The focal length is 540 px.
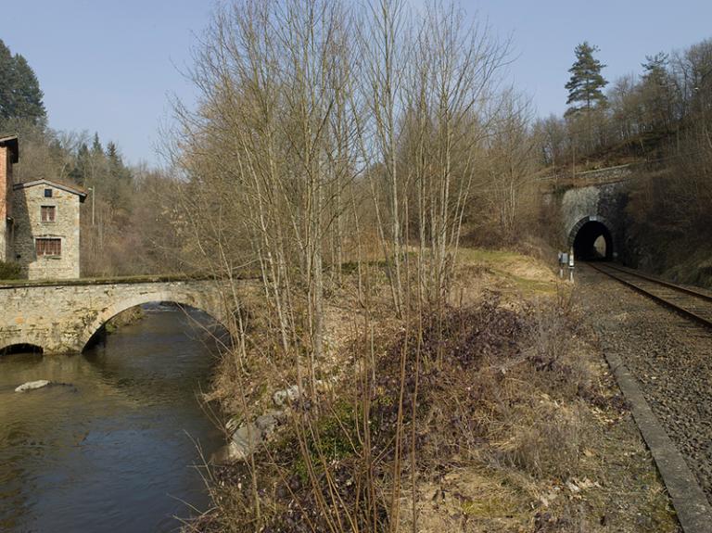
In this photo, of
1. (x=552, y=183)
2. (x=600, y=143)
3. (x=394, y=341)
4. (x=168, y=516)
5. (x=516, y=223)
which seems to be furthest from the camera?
(x=600, y=143)

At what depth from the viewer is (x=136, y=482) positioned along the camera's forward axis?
27.0 feet

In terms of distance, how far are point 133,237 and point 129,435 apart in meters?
35.7

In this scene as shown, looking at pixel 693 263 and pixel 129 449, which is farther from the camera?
pixel 693 263

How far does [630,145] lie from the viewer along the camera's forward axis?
45.8 meters

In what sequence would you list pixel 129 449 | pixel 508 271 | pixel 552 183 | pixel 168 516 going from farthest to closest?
1. pixel 552 183
2. pixel 508 271
3. pixel 129 449
4. pixel 168 516

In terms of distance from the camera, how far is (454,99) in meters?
10.4

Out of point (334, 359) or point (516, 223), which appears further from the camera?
point (516, 223)

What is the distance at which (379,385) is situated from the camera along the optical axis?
19.6 ft

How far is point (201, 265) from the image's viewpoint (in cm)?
1599

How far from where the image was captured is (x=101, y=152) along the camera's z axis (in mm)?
68562

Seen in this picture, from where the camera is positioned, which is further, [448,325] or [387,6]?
[387,6]

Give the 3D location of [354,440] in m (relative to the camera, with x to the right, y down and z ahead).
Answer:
(-0.01, 1.87, 5.77)

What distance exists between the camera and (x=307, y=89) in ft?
30.9

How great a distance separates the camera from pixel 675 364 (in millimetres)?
7629

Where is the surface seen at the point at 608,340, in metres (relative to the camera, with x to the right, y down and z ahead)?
(4.48, 1.32, 9.53)

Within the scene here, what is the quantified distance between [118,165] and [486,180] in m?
54.0

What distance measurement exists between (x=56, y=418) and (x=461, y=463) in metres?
9.88

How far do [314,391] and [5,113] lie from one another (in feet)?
226

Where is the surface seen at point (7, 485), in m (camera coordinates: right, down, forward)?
(-5.32, 3.34, 8.20)

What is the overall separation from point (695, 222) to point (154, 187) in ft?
84.3

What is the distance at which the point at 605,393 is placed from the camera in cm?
647

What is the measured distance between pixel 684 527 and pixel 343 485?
2.58 meters
